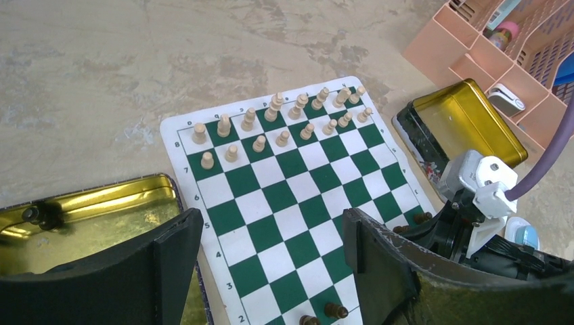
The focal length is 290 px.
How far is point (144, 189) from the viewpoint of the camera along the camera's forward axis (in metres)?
0.323

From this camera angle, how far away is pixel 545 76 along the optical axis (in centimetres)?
56.3

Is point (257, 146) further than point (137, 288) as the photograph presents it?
Yes

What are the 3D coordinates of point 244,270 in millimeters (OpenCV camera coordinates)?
(-55, 123, 339)

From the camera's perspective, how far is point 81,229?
30.5 centimetres

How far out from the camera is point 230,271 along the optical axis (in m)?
0.335

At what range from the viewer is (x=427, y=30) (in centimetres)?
51.1

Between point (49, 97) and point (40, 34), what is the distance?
9.8 centimetres

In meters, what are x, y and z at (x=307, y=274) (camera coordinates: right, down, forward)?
(0.020, 0.135, 0.358)

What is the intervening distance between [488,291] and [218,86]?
42.4 cm

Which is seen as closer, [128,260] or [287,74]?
[128,260]

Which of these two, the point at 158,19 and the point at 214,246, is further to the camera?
the point at 158,19

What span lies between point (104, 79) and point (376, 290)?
0.421m

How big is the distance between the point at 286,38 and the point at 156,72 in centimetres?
22.2

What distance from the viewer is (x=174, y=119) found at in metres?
0.383

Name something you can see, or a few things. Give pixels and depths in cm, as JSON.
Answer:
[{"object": "shiny gold tin", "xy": [94, 217], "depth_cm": 31.3}]

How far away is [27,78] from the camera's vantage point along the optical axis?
1.147 ft

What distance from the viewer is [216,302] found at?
0.319 meters
